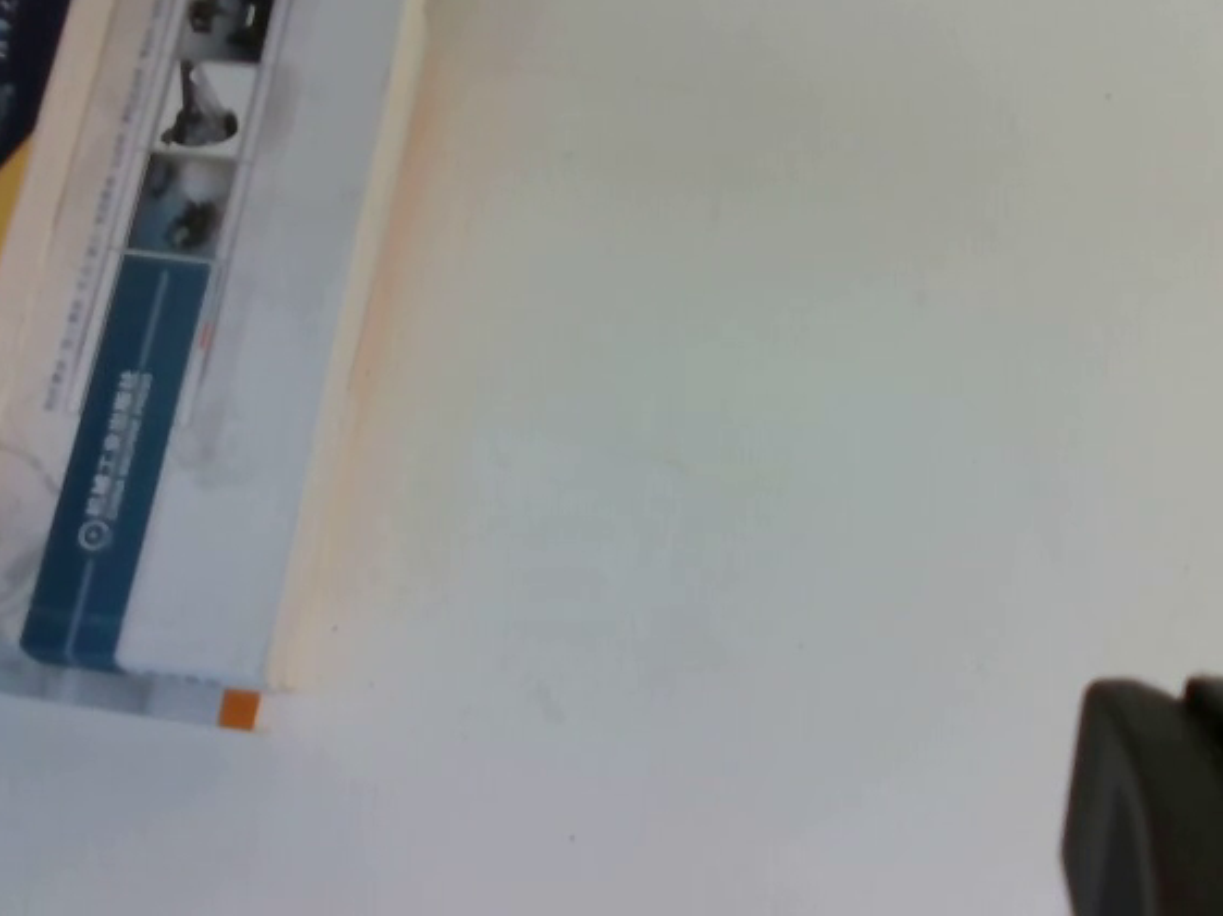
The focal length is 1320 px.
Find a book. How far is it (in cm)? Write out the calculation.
Position in the image: (155, 490)
Edge pixels: (46, 268), (357, 333)
Span in the image = √((357 − 46)² + (333 − 268)²) = 318 px
Actual span ≈ 7.1 cm
Distance from the camera = focal length × actual span ÷ span in the image = 1320 × 7.1 ÷ 318 = 29.5 cm
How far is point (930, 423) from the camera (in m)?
0.348
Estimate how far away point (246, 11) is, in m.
0.323
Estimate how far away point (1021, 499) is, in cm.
34.3
